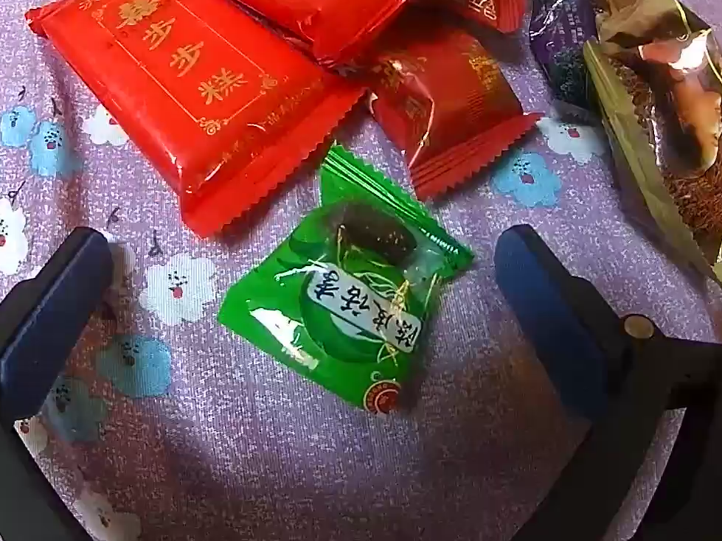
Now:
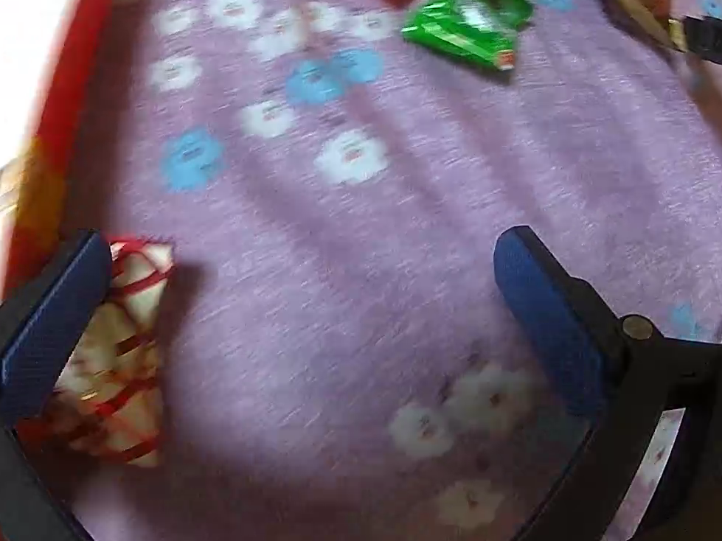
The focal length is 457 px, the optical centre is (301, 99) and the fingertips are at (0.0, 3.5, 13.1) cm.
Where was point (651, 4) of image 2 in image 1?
[696, 212]
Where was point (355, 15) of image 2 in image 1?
[154, 263]
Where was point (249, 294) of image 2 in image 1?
out of view
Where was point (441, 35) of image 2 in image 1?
[280, 335]
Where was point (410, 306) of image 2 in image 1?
out of view
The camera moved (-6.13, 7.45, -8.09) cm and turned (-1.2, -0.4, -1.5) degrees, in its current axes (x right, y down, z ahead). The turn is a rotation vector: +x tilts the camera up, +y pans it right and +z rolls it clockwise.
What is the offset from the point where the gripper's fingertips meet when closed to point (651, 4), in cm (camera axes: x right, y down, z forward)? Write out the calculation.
In image 1: (696, 212)
Lens distortion: too large to triangulate
Depth by eye ≈ 16.6 cm
Right of the camera ≈ 16.7 cm
Down from the camera ≈ -4.5 cm
Offset = (right, down, depth) − fingertips = (16.7, -4.5, 16.6) − (0.0, 3.5, 13.1) = (16.7, -8.0, 3.5) cm
Between the fingers? no
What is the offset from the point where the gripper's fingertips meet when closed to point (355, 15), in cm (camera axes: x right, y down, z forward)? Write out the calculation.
In image 1: (154, 263)
Lens distortion: noticeable, but triangulation still works here
Corrected for the turn = (154, 263) rotated by (1.2, 0.4, 1.5) degrees = (154, 248)
Shift in y = 248 − 15 = 233 px
Pixels from centre = 248 − 99 = 149 px
Depth = (focal length × move down − pixels from centre × move ahead) / shift = (457 × 7.45 − 149 × (-8.09)) / 233 = (3404.65 − (-1205.41)) / 233 = 4610.06 / 233 = 19.8 cm
Right of the camera = (x − centre x) × depth / focal length = (355 − 301) × 19.8 / 457 = 2.3 cm
Down from the camera = (y − centre y) × depth / focal length = (15 − 99) × 19.8 / 457 = -3.6 cm
Offset = (right, down, depth) − fingertips = (2.3, -3.6, 19.8) − (0.0, 3.5, 13.1) = (2.3, -7.1, 6.7) cm
Between the fingers? no
